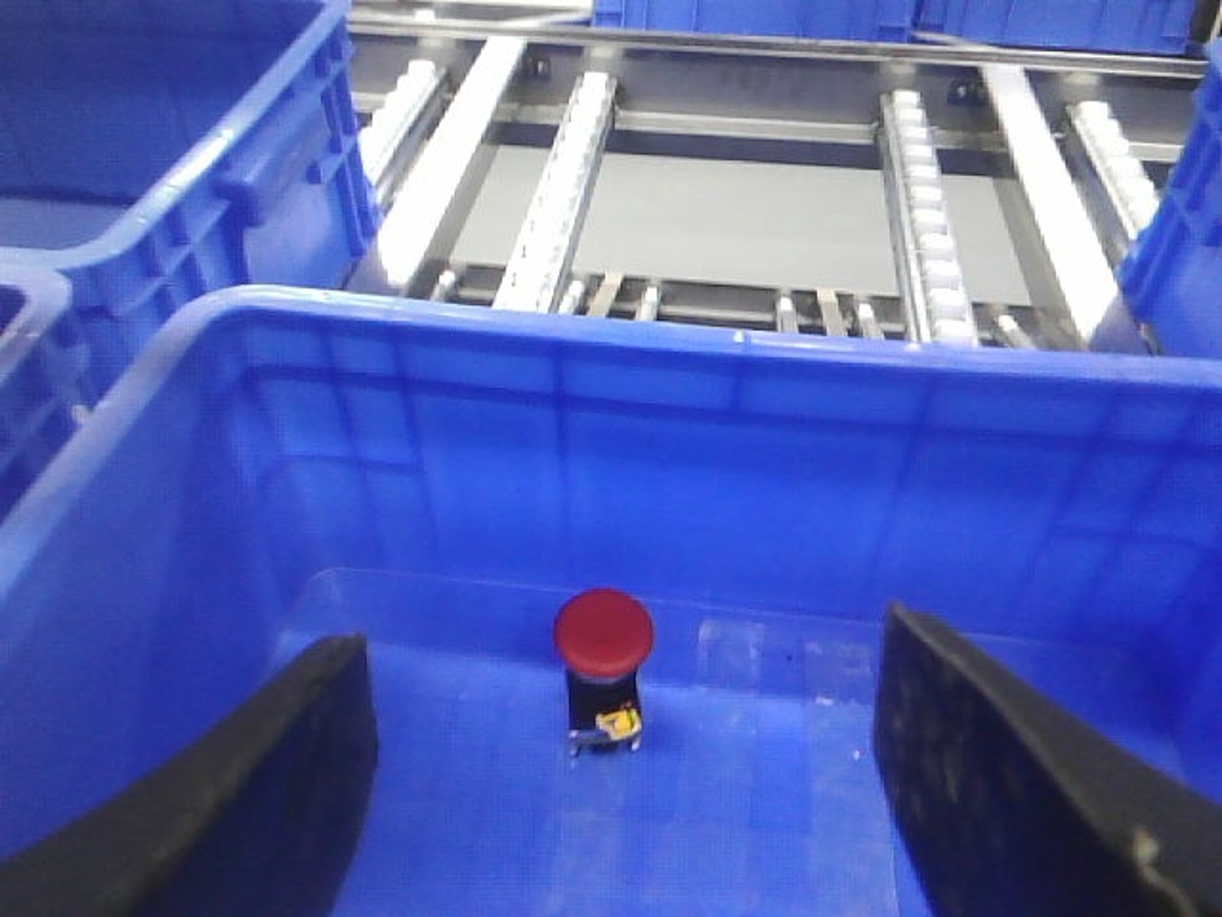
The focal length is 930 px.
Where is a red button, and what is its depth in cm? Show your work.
Pixel: (604, 629)
Edges: (554, 633), (653, 633)
Size in pixels = 653 - 554 = 99 px
True size ~ 3.8 cm
Depth = focal length * true size / size in pixels = 930 * 3.8 / 99 = 35.7 cm
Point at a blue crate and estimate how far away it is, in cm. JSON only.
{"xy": [312, 463], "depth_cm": 41.5}
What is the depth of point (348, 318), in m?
0.357
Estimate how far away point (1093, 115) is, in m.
0.858
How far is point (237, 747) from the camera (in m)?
0.086
